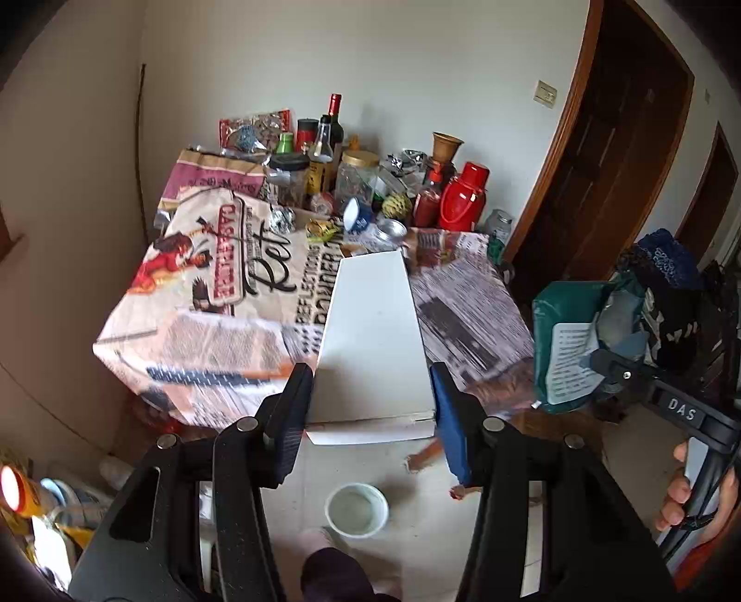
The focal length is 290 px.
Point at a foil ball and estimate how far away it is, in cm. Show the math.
Position in the image: (282, 220)
Edges: (281, 206), (281, 235)
Apparent size = 235 - 206 = 29 px
Physical size ≈ 6.0 cm
Distance = focal length × physical size / apparent size = 290 × 6.0 / 29 = 60.0 cm
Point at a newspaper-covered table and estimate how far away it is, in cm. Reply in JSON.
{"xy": [222, 296], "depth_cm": 42.3}
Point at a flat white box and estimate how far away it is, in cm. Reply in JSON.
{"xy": [373, 342], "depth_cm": 13.3}
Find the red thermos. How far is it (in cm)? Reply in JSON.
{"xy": [463, 198], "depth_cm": 61.6}
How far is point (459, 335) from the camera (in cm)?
45.5
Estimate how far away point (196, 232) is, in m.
0.491
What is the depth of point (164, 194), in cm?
51.6
